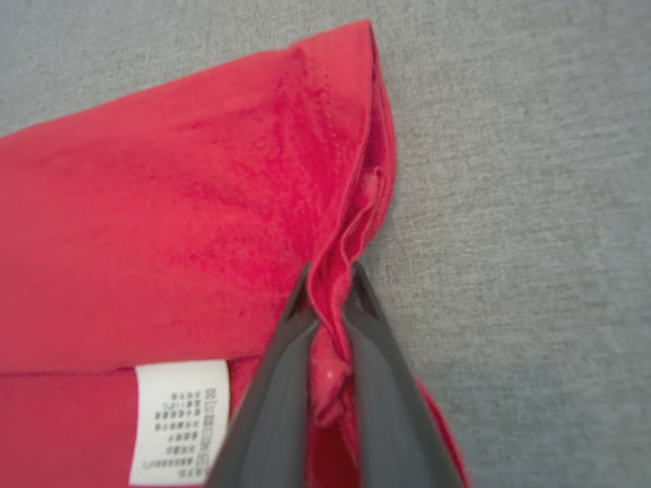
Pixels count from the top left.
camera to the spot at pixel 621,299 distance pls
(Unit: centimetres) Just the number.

7.9

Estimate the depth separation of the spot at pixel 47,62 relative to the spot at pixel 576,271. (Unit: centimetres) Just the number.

7.1

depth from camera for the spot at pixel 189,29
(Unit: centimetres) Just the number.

13.4

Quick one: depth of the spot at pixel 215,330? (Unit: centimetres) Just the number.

9.6

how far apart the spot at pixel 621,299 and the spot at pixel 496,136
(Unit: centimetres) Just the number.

5.1

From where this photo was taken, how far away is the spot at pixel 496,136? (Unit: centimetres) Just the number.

9.4

